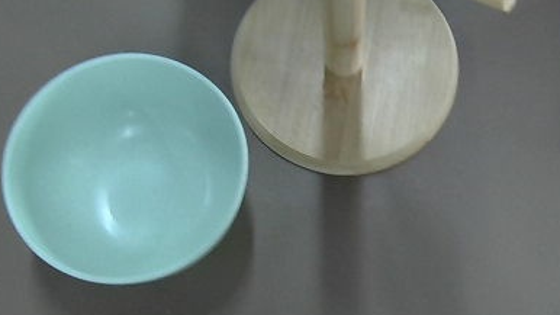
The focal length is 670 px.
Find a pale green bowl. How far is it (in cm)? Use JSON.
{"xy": [125, 158], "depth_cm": 41.8}
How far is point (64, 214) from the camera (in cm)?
39.6
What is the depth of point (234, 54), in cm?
44.4
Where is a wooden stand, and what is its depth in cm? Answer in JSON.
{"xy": [344, 64], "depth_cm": 42.1}
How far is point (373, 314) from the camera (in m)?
0.410
